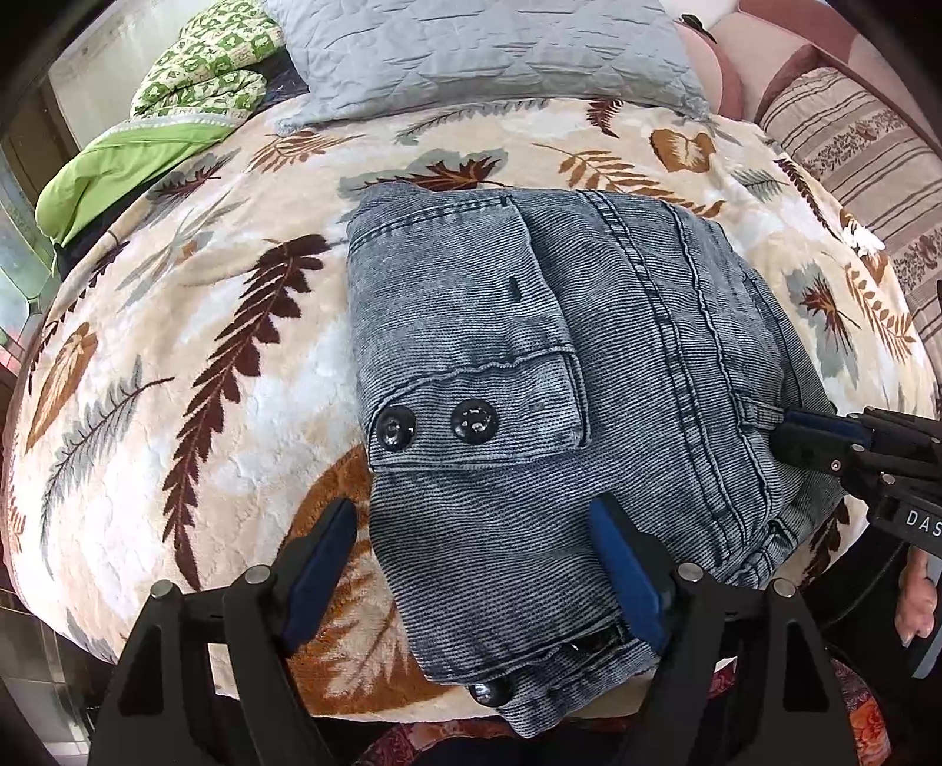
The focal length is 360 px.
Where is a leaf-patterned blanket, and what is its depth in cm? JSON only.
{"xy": [184, 432], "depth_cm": 15.6}
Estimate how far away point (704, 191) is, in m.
0.262
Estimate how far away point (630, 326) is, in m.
0.125
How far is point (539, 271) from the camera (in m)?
0.133
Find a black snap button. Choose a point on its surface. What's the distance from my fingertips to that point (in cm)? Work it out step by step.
Where the fingertips would meet: pixel (468, 499), depth ≈ 13.1 cm
Black snap button: pixel (476, 421), depth ≈ 11.4 cm
Forward = object depth - fingertip depth = 11.4 - 13.1 = -1.7 cm
Right of the fingertips ≈ 0.2 cm
Down from the fingertips ≈ -3.0 cm
Distance = sqrt(forward^2 + right^2 + down^2) = sqrt((-1.7)^2 + 0.2^2 + (-3.0)^2) = 3.5 cm
